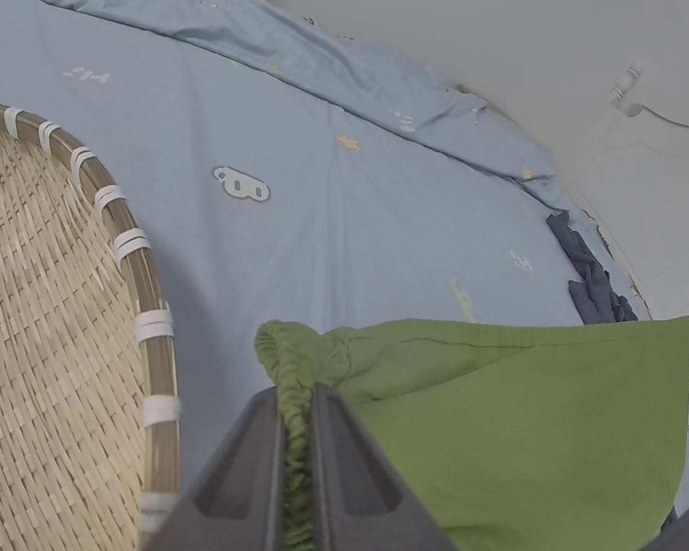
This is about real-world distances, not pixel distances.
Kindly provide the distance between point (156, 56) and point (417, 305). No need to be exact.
About 429 mm

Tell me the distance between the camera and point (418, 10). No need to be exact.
About 1084 mm

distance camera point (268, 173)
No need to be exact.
About 270 mm

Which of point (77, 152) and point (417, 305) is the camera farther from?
Point (417, 305)

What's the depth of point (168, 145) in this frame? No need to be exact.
About 227 mm

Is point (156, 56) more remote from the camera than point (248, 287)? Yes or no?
Yes

